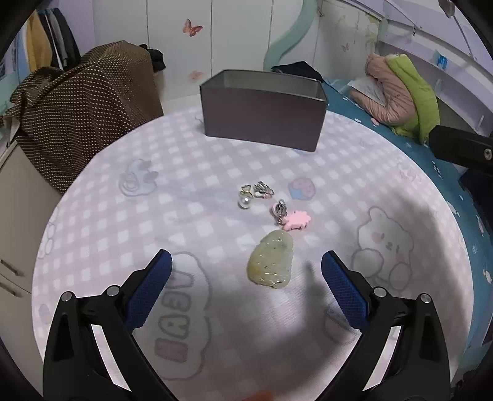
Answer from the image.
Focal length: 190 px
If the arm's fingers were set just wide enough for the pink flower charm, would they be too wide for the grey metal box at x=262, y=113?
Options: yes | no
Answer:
no
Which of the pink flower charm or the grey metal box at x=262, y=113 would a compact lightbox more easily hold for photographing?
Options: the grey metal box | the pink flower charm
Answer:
the pink flower charm
